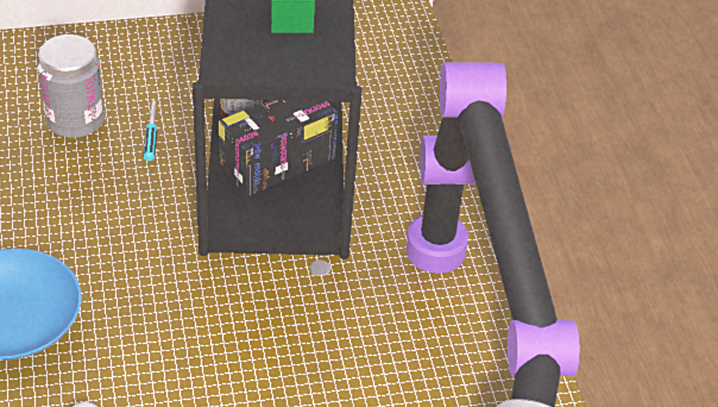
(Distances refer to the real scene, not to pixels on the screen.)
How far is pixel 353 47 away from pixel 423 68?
384mm

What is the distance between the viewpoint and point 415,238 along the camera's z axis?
5.167ft

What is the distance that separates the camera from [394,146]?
68.12 inches

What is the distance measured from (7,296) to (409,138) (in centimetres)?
53.3

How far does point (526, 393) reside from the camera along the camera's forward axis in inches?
49.19

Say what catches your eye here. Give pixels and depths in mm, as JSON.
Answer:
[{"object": "cube", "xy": [293, 2], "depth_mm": 1449}]

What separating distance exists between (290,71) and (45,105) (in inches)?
15.69

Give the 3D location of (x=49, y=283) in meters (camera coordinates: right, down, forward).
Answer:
(-0.341, 0.088, 1.526)

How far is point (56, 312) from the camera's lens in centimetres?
150.5

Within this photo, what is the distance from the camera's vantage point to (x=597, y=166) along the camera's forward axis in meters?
2.71

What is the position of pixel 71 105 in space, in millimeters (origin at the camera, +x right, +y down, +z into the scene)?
(-344, -118, 1664)

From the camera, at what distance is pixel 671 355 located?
2390mm

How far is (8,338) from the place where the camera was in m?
1.48

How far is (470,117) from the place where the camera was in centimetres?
132.3
